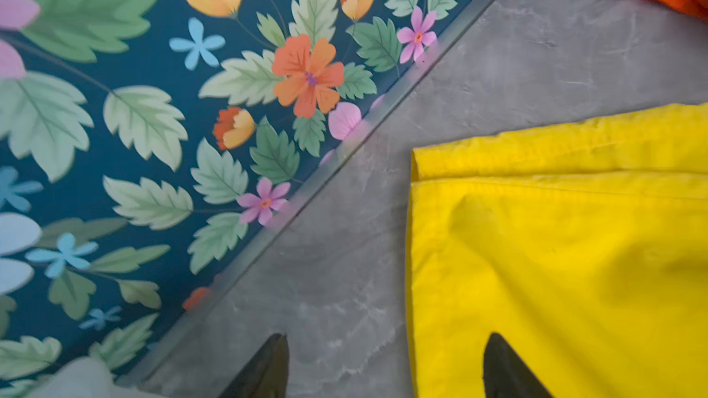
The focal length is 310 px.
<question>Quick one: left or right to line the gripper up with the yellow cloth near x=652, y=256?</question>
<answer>Right.</answer>
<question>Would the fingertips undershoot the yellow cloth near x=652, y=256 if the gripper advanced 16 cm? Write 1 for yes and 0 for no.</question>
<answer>0</answer>
